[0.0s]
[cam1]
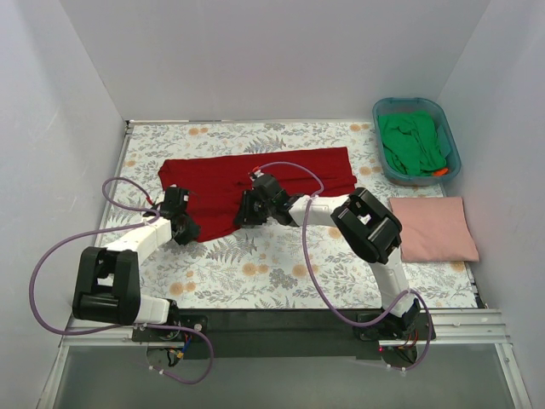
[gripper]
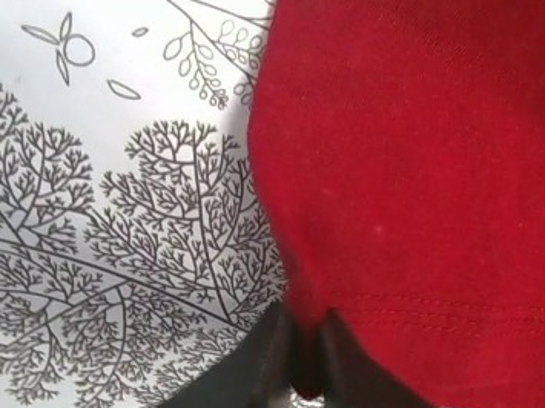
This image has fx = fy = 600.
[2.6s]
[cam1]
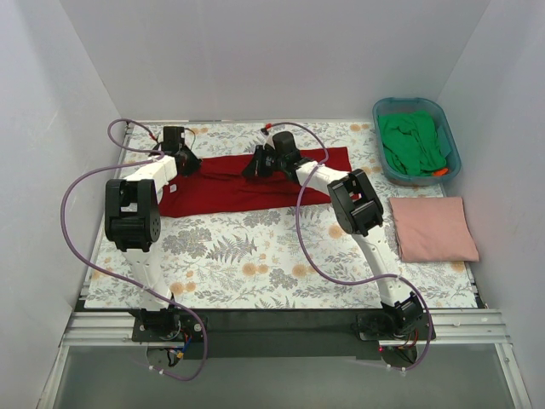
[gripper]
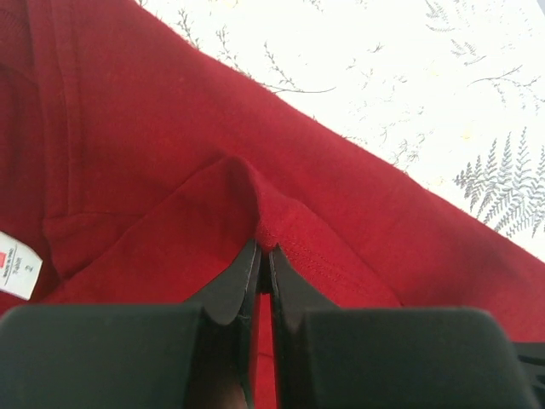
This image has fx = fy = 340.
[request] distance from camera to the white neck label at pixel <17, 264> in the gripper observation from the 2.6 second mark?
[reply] 0.144 meters
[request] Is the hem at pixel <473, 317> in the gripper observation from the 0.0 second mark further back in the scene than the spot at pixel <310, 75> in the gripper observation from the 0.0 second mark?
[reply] Yes
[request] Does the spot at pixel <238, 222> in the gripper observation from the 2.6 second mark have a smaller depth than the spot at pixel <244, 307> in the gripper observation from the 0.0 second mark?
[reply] No
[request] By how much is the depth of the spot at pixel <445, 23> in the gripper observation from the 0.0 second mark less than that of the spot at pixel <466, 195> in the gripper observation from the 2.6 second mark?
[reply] 0.139 meters
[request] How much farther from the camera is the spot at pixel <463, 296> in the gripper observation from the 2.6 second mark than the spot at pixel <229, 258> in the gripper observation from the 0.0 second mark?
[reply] 0.140 meters
